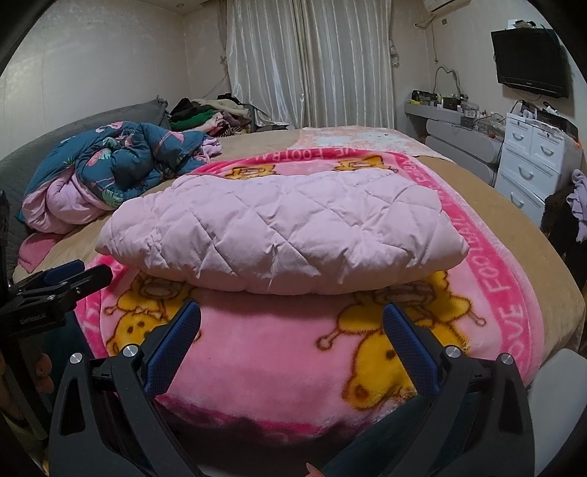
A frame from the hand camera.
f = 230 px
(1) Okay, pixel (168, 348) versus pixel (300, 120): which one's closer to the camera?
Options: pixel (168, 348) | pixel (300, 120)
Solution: pixel (168, 348)
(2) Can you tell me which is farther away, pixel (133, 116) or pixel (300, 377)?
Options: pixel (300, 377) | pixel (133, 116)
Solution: pixel (133, 116)
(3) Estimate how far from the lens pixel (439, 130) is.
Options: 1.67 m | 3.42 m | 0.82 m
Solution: 1.67 m
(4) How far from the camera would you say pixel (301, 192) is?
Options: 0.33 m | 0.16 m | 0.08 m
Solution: 0.33 m
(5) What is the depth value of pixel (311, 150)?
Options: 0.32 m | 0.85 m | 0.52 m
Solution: 0.85 m
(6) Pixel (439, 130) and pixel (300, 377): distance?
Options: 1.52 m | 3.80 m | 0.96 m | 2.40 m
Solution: 2.40 m
